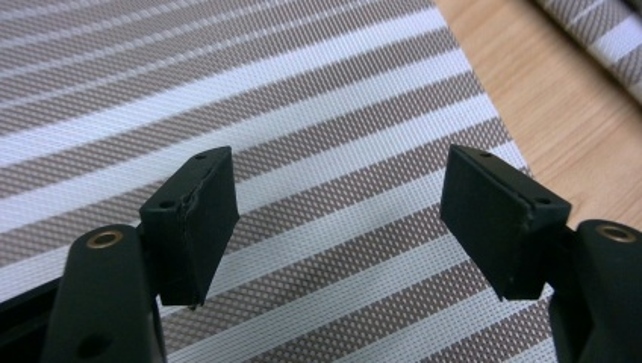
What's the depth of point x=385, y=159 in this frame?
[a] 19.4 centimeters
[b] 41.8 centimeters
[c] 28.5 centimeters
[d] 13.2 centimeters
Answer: [d]
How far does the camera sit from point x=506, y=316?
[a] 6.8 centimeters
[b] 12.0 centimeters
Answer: [b]
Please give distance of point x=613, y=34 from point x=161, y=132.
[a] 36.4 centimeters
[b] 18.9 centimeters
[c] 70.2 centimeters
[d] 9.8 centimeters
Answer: [b]
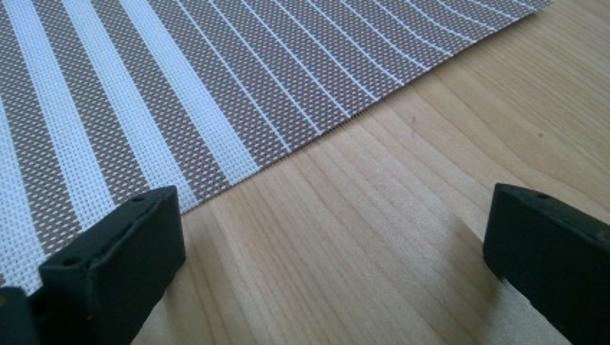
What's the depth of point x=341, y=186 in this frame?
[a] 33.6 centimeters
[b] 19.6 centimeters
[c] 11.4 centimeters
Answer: [c]
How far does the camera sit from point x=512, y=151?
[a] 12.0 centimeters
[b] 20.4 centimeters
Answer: [a]
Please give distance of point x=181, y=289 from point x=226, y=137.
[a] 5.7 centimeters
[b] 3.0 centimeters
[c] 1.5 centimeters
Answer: [a]
